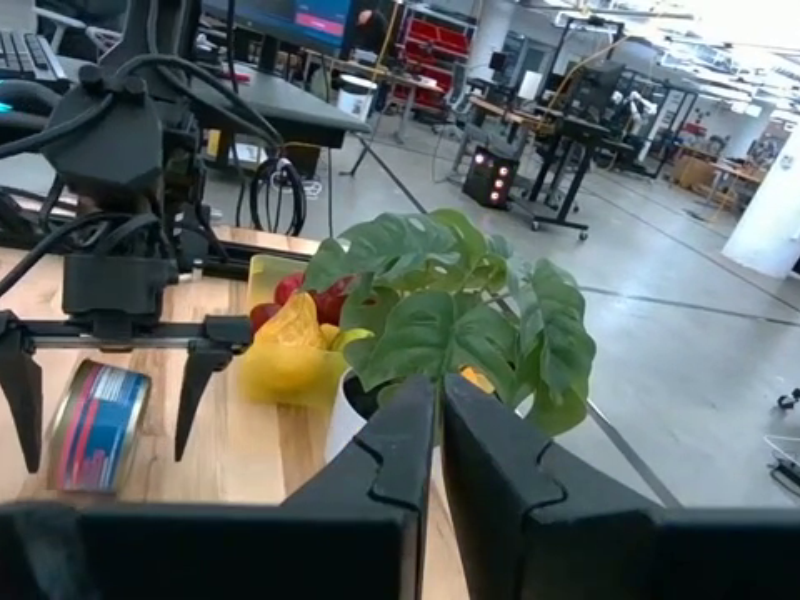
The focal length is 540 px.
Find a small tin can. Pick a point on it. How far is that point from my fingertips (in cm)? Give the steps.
Where the fingertips would meet: at (436, 394), depth ≈ 10.9 cm
Small tin can: at (107, 394), depth ≈ 36.4 cm
Forward = object depth - fingertip depth = 36.4 - 10.9 = 25.5 cm
Right of the fingertips ≈ -19.7 cm
Down from the fingertips ≈ 4.4 cm
Total distance = sqrt(forward^2 + right^2 + down^2) = sqrt(25.5^2 + (-19.7)^2 + 4.4^2) = 32.5 cm
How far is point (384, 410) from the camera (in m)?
0.086
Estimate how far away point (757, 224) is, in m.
5.314
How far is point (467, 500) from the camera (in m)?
0.082
